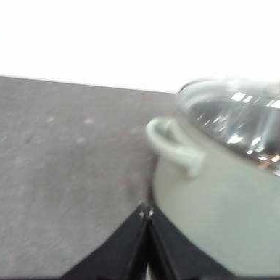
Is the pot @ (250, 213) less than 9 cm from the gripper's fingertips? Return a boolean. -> false
